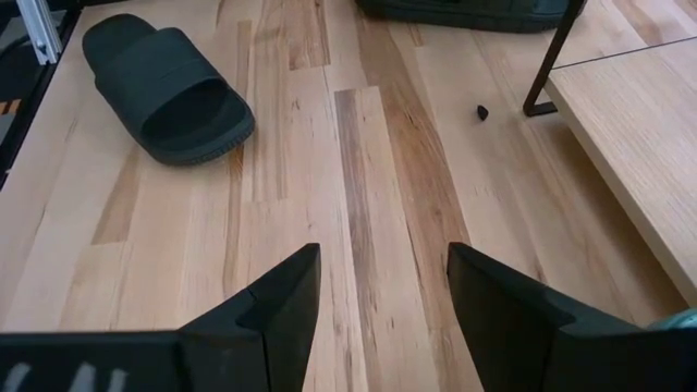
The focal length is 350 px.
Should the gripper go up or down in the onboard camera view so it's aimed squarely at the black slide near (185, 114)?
up
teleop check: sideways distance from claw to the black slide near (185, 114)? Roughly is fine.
left: 0.17m
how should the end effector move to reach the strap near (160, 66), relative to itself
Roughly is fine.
left: 0.18m, up: 0.05m, forward: 0.22m
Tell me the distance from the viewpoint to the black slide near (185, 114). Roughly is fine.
0.32m
